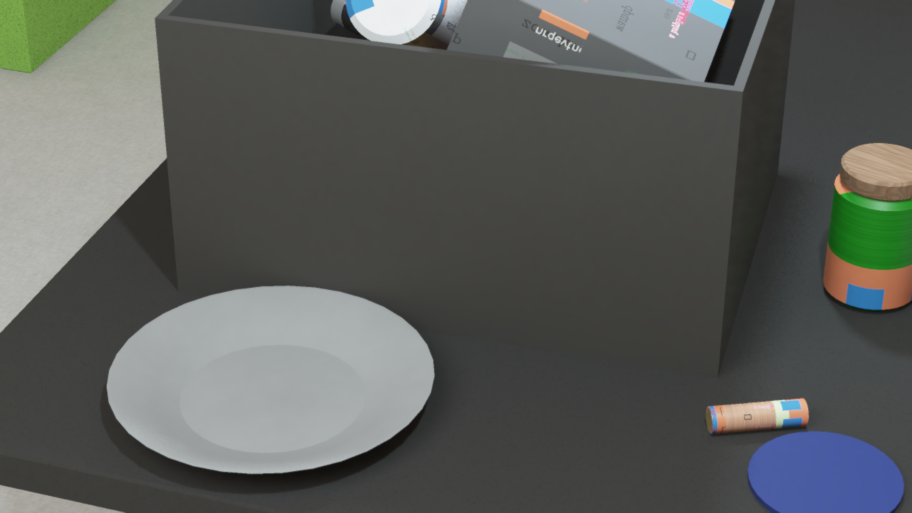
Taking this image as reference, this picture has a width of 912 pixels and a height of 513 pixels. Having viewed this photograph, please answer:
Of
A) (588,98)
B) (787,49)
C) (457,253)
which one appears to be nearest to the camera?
(588,98)

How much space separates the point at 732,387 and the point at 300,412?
0.295 metres

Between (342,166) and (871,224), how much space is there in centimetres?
37.4

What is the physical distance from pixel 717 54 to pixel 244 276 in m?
0.421

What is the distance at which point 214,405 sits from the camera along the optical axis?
1.303 m

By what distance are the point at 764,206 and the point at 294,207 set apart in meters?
0.378

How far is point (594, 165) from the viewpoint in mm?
1280

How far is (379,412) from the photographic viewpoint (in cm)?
128.7

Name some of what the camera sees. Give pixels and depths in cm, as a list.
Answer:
- plate (270, 379): 132.9 cm
- coaster (824, 475): 123.9 cm

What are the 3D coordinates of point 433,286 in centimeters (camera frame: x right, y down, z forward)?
(-1.6, 2.1, 136.5)

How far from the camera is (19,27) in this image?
124.04 inches

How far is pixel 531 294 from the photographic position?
4.415 feet

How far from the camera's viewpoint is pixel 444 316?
4.514 feet

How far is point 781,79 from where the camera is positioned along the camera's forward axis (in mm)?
1492

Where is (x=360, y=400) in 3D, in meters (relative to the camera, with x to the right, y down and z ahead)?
(-0.064, 0.097, 1.308)

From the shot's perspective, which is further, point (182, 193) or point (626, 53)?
point (182, 193)

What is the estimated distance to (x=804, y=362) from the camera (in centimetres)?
135.5
